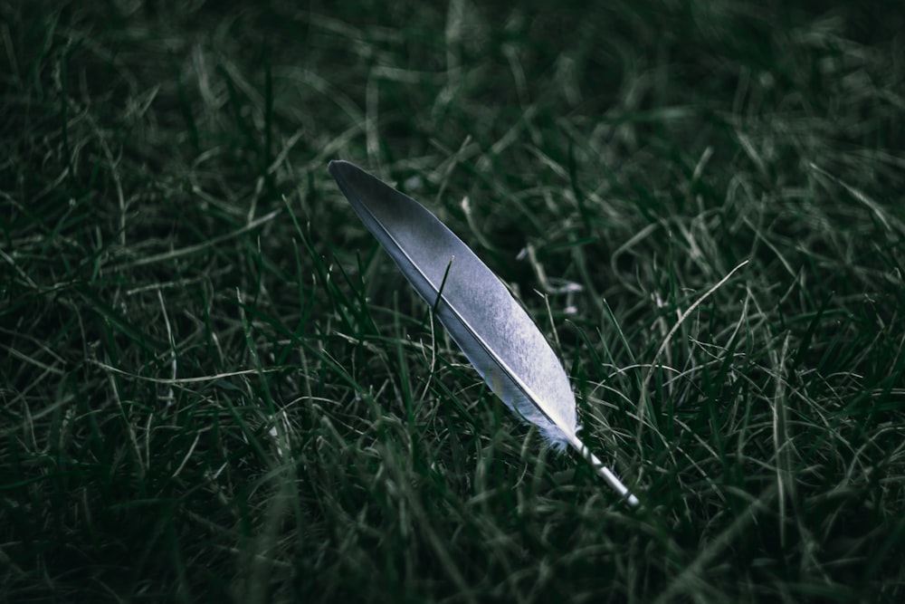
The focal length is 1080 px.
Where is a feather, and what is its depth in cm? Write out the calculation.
Location: (471, 310)
Endpoints: (338, 160), (634, 503)
Size in the image = sqrt((634 - 338)^2 + (503 - 160)^2) = 453 px
Physical size: about 13.5 cm
Distance from the camera = focal length * physical size / size in the image = 1080 * 13.5 / 453 = 32.2 cm
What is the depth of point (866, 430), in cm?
31.8
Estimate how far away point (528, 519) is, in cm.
29.0
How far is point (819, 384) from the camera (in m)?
0.33
